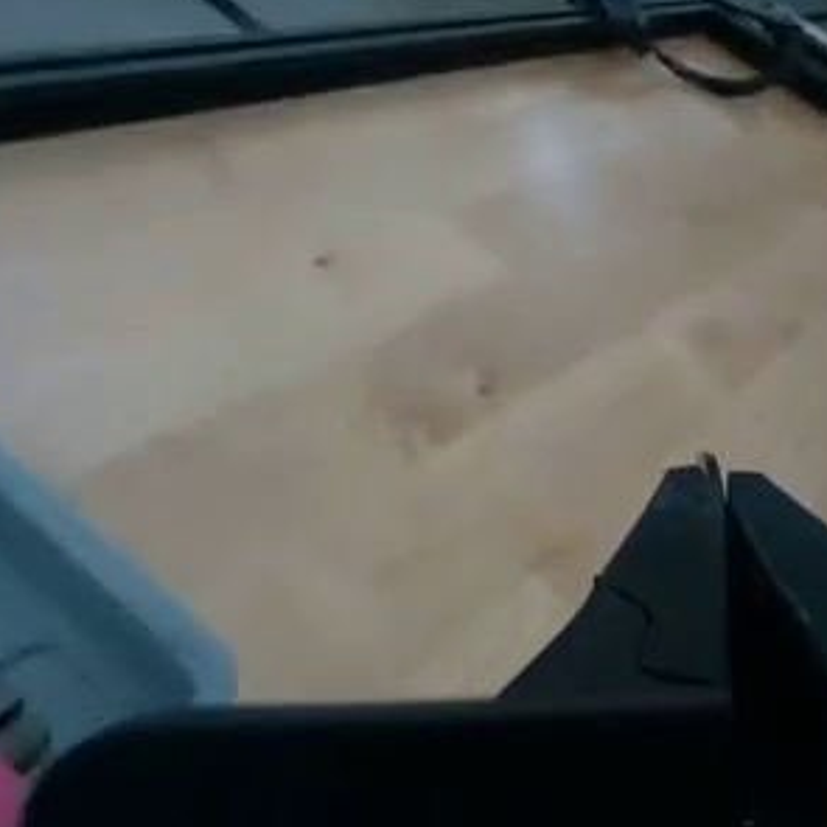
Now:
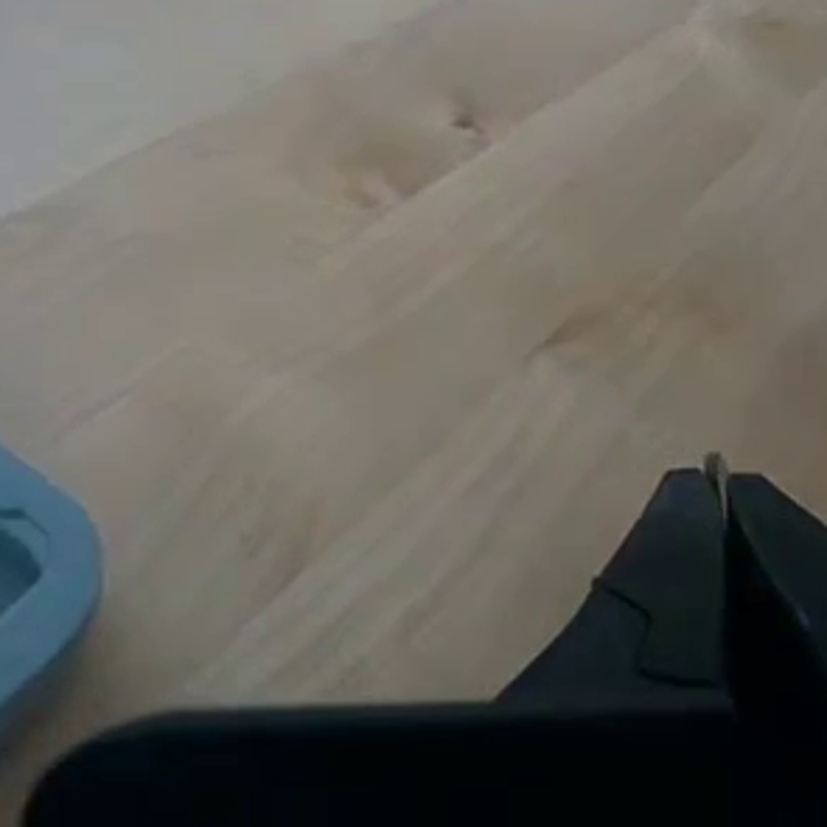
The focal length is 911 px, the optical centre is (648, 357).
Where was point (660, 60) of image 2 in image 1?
[631, 352]
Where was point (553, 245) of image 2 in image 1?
[547, 489]
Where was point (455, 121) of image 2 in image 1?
[477, 390]
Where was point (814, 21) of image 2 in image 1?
[750, 328]
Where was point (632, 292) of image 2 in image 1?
[605, 530]
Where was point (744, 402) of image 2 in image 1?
hidden
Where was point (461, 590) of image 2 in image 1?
hidden
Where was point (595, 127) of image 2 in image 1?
[581, 401]
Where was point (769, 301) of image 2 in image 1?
hidden
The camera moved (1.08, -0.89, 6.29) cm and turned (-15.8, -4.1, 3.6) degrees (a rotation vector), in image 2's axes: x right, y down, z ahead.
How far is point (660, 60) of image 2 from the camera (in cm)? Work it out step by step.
Same point in image 1: (631, 352)
Lens distortion: small
Corrected for the turn = (631, 352) rotated by (15.8, 4.1, -3.6) degrees = (689, 93)
Shift in y = 93 − 60 = 33 px
Pixels from centre = 93 − 357 = -264 px
Depth = (focal length × move down − pixels from centre × move ahead) / shift = (911 × (-0.89) − (-264) × 6.29) / 33 = (-810.79 − (-1660.56)) / 33 = 849.77 / 33 = 25.8 cm
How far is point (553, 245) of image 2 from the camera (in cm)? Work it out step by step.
Same point in image 1: (547, 489)
Lens distortion: small
Corrected for the turn = (547, 489) rotated by (15.8, 4.1, -3.6) degrees = (614, 240)
Shift in x = 614 − 553 = 61 px
Pixels from centre = 614 − 648 = -34 px
Depth = (focal length × move right − pixels from centre × move ahead) / shift = (911 × 1.08 − (-34) × 6.29) / 61 = (983.88 − (-213.86)) / 61 = 1197.74 / 61 = 19.6 cm
